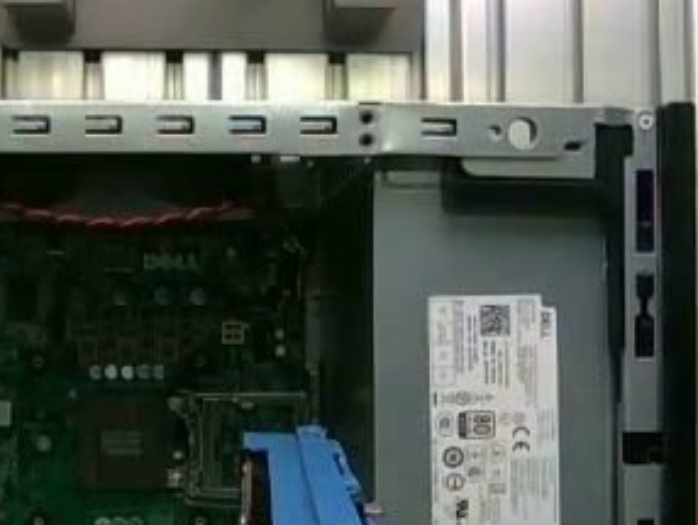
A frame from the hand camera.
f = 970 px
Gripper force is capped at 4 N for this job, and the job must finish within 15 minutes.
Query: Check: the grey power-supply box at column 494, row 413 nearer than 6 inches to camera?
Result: No
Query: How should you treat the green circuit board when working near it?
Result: Hold it only by its edges, with the power off, and avoid static or pressing on its components.
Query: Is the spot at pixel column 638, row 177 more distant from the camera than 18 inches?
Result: No
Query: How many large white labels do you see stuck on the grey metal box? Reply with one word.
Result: One
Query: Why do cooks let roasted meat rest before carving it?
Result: Resting helps the meat hold on to its juices, so less runs out when it's cut.
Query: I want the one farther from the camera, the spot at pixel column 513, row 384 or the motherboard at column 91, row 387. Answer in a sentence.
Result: The motherboard at column 91, row 387 is further.
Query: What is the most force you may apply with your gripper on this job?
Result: 4 N
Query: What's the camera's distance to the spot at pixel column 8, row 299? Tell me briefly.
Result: 17.1 inches.
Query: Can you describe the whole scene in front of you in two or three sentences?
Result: I'm looking down into an open Dell computer case, with a dark green circuit board on the left and a grey metal box with a white label on the right. A twisted red and dark cable runs near the top of the board, and a bright blue part is at the bottom centre. The case sits on a ribbed, silvery surface.
